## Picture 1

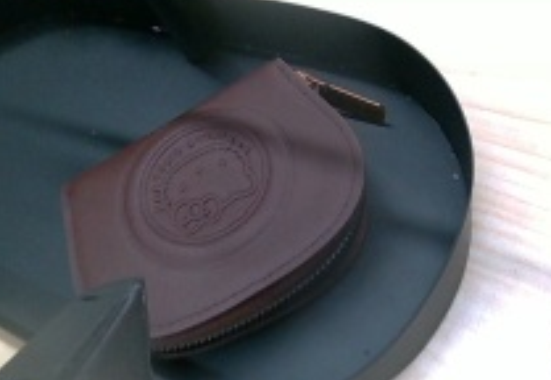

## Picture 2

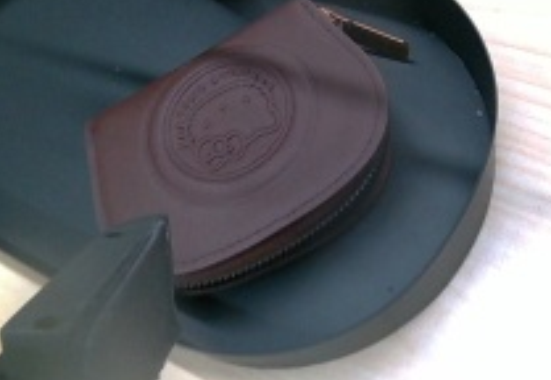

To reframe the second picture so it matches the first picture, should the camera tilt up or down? Up
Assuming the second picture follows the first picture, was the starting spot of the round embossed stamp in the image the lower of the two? Yes
